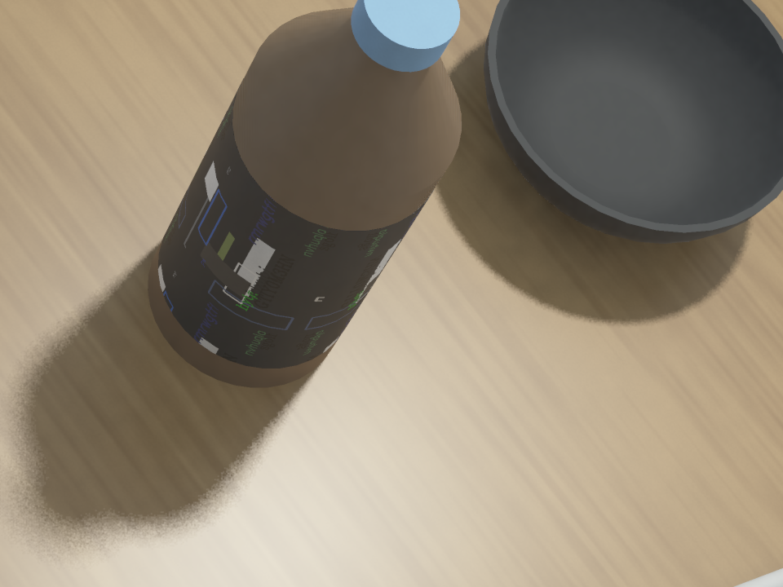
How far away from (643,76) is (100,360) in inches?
9.91

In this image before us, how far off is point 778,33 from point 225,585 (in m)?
0.30

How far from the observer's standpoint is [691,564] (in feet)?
3.55

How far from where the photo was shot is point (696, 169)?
115.6 cm

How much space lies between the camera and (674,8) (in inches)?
45.90

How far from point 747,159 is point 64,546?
0.30m

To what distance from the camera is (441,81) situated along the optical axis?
3.119ft

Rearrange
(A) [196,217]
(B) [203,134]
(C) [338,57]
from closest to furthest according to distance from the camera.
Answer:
(C) [338,57] < (A) [196,217] < (B) [203,134]

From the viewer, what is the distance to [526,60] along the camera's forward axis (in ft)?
3.77

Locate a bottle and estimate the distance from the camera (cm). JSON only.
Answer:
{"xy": [307, 189], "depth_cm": 95.2}

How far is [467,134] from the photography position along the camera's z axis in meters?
1.14

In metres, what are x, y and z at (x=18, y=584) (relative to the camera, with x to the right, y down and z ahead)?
(-0.120, 0.094, 1.000)

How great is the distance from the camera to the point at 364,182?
94.8cm

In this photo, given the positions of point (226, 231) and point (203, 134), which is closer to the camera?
point (226, 231)

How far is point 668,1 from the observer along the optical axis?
3.822 feet

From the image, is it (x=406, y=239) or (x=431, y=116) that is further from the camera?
(x=406, y=239)

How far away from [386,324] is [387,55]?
18.9 cm

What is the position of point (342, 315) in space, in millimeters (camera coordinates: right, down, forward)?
(-16, 7, 1031)
